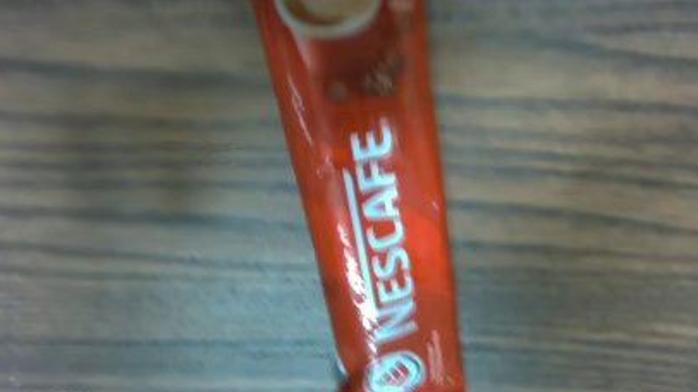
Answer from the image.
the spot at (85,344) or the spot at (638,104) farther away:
The spot at (85,344).
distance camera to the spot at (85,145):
11.4 centimetres.
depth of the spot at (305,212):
12.1 centimetres.
